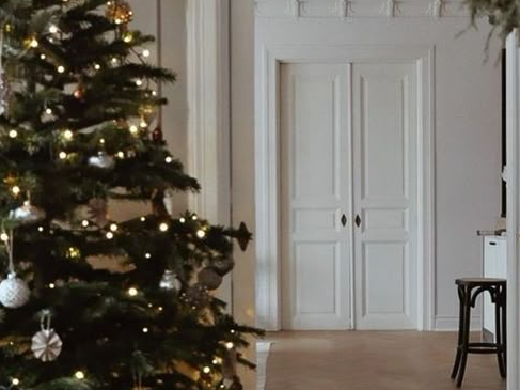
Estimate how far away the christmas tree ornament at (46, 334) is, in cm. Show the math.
Endpoints: (50, 313), (34, 357)
True size ≈ 12.6 cm
Size in pixels = √((50 - 34)² + (357 - 313)²) = 47 px
Focal length ≈ 1030 px
Distance from the camera = focal length × true size / size in pixels = 1030 × 12.6 / 47 = 276.1 cm
